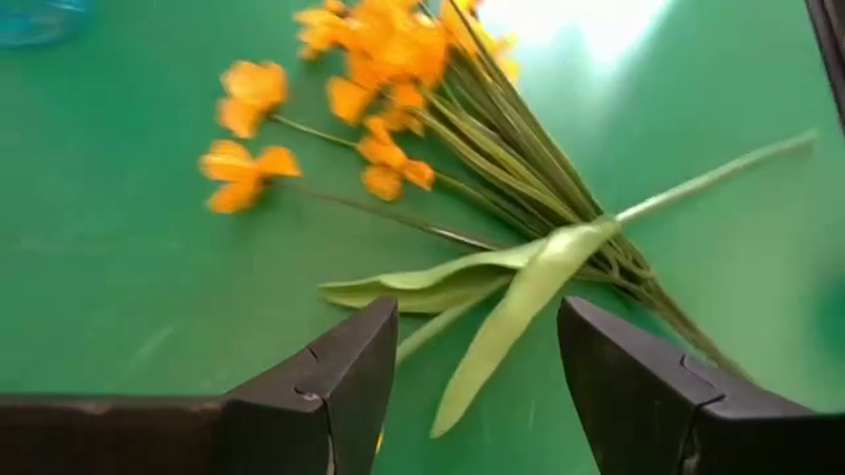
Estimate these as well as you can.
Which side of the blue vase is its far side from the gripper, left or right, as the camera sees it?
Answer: left
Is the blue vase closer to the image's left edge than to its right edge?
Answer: yes
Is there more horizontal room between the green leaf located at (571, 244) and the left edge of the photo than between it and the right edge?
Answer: yes
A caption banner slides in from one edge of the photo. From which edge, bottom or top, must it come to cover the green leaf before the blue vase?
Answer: bottom
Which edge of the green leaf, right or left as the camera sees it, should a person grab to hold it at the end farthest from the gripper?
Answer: right
